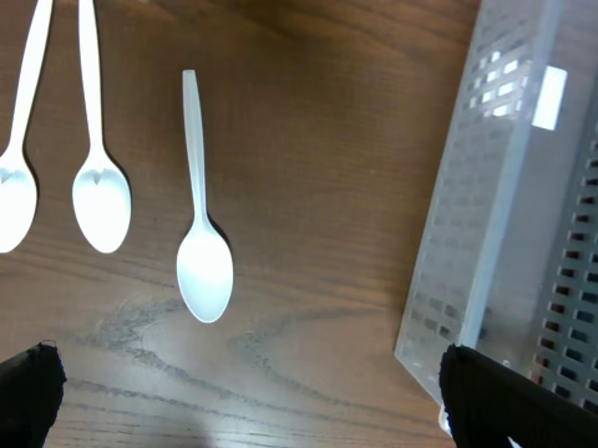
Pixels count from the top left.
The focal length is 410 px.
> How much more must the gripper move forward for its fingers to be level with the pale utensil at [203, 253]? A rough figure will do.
17 centimeters in the pointing direction.
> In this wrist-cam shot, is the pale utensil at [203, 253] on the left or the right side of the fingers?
Going by the photo, left.
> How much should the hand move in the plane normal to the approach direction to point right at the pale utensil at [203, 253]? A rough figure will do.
Move the gripper 3 centimeters to the left and 7 centimeters down.
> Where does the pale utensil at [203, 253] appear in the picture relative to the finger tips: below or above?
In the picture, the pale utensil at [203, 253] is above the finger tips.
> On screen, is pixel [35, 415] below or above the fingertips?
Pixel [35, 415] appears below the fingertips in the frame.
